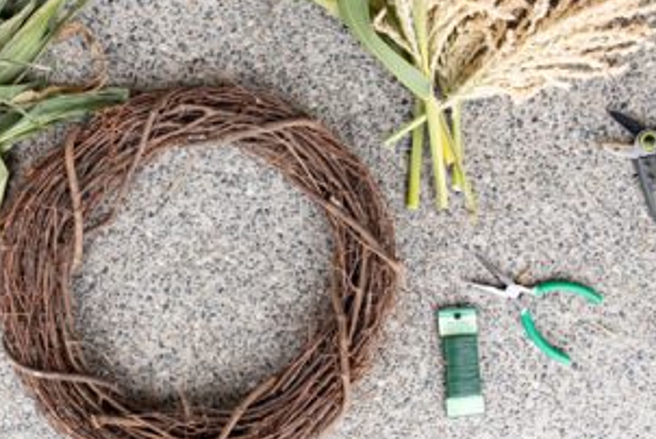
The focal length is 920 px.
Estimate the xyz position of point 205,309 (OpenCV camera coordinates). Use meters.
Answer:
(-0.20, 0.15, 1.47)

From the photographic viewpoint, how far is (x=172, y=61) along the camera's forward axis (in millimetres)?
1425

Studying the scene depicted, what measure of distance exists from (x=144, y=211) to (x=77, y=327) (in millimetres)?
216

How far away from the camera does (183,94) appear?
1361mm

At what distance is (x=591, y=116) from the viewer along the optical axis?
151cm

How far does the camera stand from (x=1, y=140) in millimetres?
1329

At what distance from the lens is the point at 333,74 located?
1455mm

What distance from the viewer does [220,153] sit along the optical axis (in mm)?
1450

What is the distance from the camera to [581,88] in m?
1.50

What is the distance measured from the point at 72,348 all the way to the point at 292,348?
13.7 inches

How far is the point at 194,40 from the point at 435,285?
0.55m

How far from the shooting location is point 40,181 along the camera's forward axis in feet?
4.41

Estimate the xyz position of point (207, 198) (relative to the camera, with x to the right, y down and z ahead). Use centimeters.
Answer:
(-19, -3, 145)

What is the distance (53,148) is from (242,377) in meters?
0.47

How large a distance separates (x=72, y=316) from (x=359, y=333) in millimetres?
453

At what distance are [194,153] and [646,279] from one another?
0.75 meters

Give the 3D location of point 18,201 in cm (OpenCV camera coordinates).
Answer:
(-47, -3, 135)

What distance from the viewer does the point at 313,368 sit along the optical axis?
142 cm
